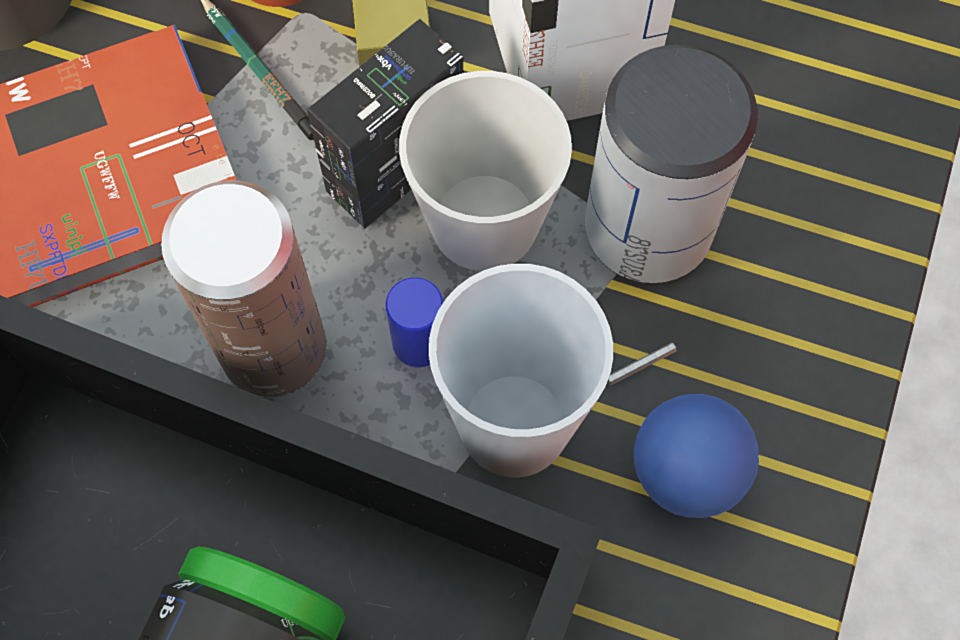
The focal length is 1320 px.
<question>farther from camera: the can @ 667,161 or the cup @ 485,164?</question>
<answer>The cup.</answer>
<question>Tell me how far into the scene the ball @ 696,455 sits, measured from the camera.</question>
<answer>576 mm.</answer>
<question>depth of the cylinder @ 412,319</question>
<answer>602 mm.</answer>
